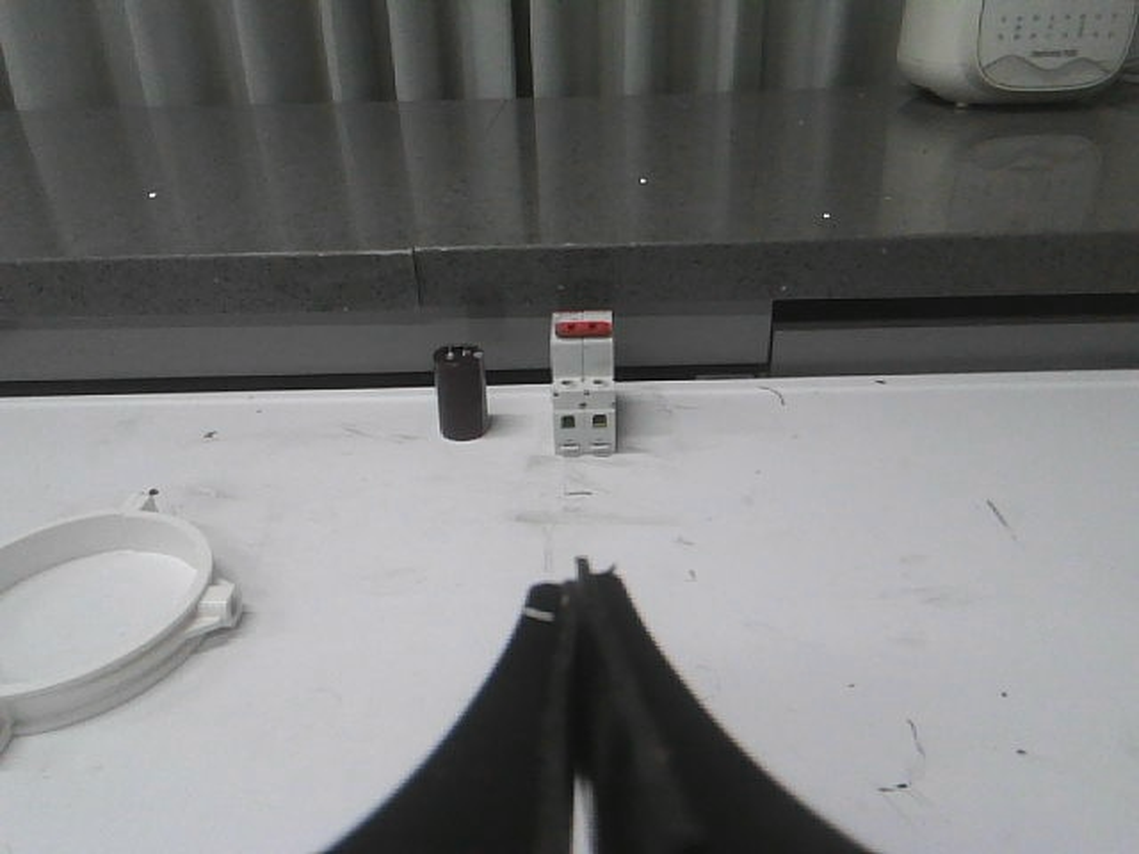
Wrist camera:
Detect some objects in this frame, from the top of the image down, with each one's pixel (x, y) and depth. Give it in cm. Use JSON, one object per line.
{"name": "white appliance", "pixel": [961, 52], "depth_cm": 88.6}
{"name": "white rectangular block", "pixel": [581, 342], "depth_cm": 49.0}
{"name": "black cylinder", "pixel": [460, 381], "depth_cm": 51.0}
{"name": "white plastic ring", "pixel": [210, 604], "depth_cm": 37.7}

